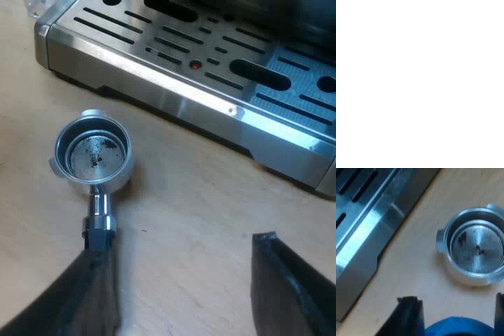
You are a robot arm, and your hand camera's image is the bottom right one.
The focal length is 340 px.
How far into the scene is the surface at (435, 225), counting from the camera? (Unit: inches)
13.6 in
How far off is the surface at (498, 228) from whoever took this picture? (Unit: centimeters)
28.1 cm
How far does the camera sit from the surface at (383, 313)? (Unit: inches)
12.9 in
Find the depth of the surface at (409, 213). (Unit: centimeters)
35.6 cm
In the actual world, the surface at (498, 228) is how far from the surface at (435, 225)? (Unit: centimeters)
8.2 cm
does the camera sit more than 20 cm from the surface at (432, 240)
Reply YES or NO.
YES
